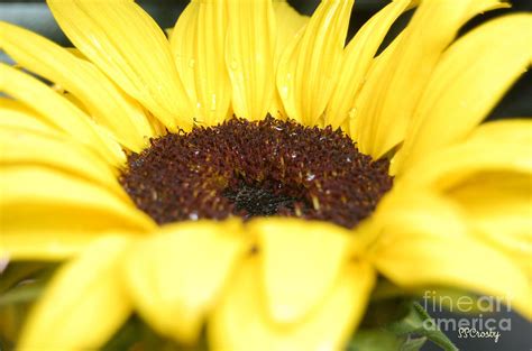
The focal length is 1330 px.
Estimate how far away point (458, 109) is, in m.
0.309
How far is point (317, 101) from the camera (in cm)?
37.7
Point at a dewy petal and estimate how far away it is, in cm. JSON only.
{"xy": [182, 275], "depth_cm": 25.3}
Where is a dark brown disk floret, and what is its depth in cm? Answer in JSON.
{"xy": [255, 173], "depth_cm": 36.4}
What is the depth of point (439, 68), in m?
0.322
